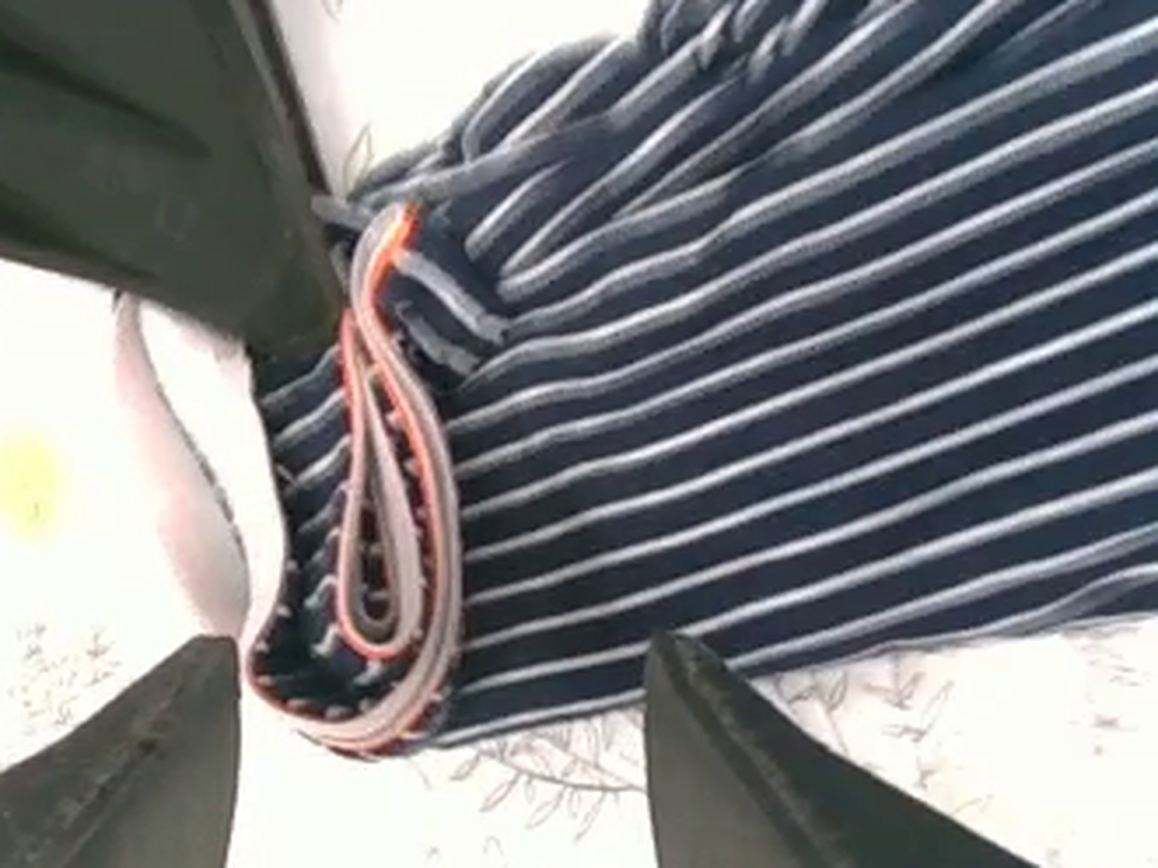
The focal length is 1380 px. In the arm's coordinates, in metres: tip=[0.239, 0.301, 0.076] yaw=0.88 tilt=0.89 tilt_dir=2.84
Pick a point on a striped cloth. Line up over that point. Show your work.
Striped cloth: at (1054, 239)
Where the gripper would land: (606, 601)
Error right in the picture ≈ 0.059 m
Error up in the picture ≈ 0.048 m
Picture right, in the arm's axes = (cos(yaw), sin(yaw)) = (cos(0.88), sin(0.88)) = (0.637, 0.771)
Picture up, in the arm's axes = (-sin(yaw), cos(yaw)) = (-0.771, 0.637)
Move = error right × picture right + error up × picture up = 0.059 × (0.637, 0.771) + 0.048 × (-0.771, 0.637) = (0.001, 0.076) m
Target = tip + move = (0.239, 0.301) + (0.001, 0.076) = (0.240, 0.377) m
Length of the move = √(0.001² + 0.076²) = 0.076 m
Lined up to begin with (within 0.02 m)? 0.076 ≥ 0.02, so no
